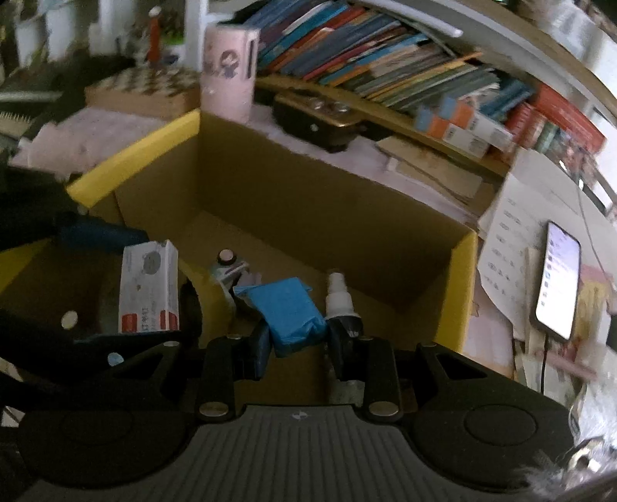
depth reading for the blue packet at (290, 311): 137 millimeters
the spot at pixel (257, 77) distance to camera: 486 millimeters
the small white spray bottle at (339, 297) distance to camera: 226 millimeters
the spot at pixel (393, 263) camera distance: 214 millimeters
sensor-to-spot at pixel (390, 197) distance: 181 millimeters
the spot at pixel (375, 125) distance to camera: 469 millimeters
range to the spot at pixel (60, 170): 266 millimeters
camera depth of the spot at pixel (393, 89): 460 millimeters
